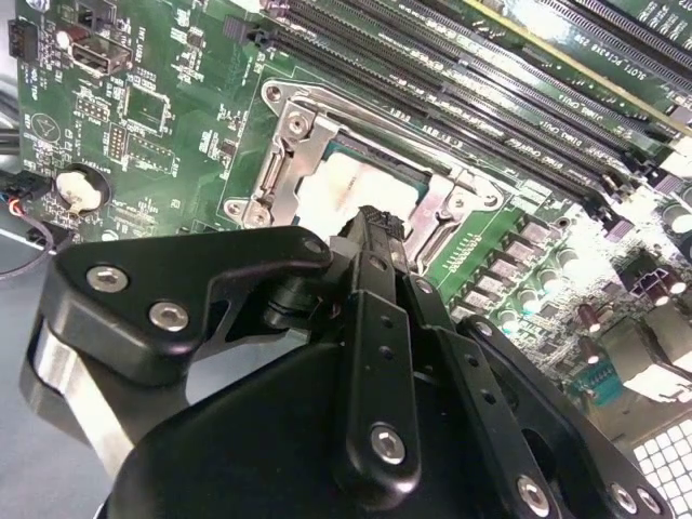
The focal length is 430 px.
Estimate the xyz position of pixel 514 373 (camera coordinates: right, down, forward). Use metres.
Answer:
(0.041, 0.028, 0.104)

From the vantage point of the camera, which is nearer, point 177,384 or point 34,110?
point 177,384

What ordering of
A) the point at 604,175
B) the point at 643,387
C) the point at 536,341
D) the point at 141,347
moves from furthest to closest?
the point at 536,341, the point at 643,387, the point at 604,175, the point at 141,347

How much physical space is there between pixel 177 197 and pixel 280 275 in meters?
0.11

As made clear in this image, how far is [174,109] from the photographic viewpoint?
16.7 cm

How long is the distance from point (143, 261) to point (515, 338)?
0.623ft

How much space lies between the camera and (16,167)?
21.0 cm

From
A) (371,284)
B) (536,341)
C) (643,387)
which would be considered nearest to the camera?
(371,284)

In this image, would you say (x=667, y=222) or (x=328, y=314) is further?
(x=667, y=222)

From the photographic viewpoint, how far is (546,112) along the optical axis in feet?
0.49

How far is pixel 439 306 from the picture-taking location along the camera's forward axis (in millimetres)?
118

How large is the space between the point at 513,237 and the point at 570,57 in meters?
0.07

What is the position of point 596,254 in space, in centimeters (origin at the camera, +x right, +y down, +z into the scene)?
(10.8, -0.1, 18.2)

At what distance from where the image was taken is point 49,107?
174mm

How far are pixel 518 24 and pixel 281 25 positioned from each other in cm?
7.6

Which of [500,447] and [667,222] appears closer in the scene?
[500,447]

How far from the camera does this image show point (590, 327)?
190 millimetres

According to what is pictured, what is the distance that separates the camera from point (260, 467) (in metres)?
0.06

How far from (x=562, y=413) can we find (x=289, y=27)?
0.14 meters

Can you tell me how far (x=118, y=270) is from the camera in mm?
72

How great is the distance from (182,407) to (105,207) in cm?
16.4

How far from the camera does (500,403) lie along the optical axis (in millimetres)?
82

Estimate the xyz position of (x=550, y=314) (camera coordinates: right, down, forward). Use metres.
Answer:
(0.098, 0.027, 0.203)
